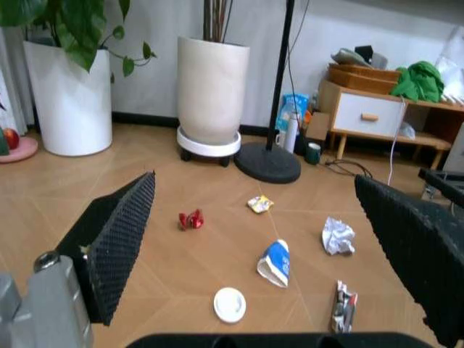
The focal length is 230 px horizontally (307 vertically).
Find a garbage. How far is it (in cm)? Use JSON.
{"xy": [275, 263], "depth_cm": 77.2}
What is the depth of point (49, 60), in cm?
106.3
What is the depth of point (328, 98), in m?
1.630
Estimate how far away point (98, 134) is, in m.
1.280
